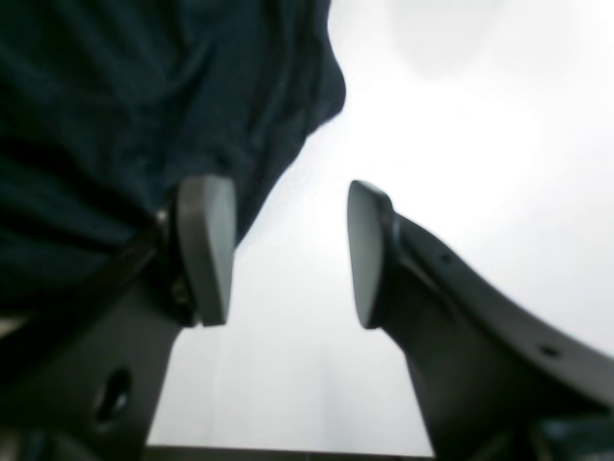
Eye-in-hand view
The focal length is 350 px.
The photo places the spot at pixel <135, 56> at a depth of 0.19 meters.
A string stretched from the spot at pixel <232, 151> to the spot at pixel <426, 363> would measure 0.15 meters.
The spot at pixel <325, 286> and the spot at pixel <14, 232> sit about 0.16 meters from each other.
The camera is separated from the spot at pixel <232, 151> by 0.19 meters.
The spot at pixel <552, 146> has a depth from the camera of 0.28 meters.
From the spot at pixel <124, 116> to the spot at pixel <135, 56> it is 0.04 meters.
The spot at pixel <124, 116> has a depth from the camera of 0.18 meters.
